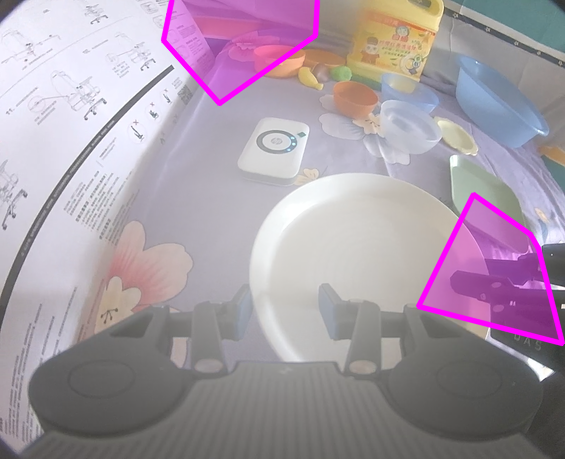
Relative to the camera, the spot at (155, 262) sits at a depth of 20.4 cm.
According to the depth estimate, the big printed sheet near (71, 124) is 19.7 cm from the camera.
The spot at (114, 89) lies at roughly 25.0 cm from the camera.
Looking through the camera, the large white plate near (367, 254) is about 18.5 cm away.
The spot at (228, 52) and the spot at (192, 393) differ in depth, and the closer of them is the spot at (192, 393).
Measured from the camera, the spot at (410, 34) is 32.6 cm away.
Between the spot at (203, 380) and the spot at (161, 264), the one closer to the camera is the spot at (203, 380).
